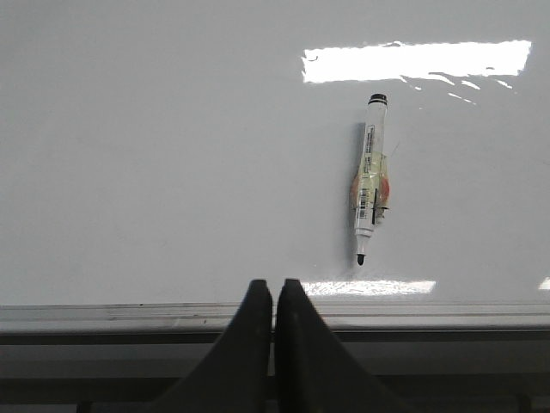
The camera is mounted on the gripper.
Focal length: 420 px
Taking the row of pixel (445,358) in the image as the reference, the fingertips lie above it.
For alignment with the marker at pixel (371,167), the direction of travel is right.
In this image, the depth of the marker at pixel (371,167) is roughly 327 millimeters.
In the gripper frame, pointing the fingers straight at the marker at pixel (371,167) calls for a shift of 77 millimeters to the right and 27 millimeters down.
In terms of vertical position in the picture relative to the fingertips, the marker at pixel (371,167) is further up.
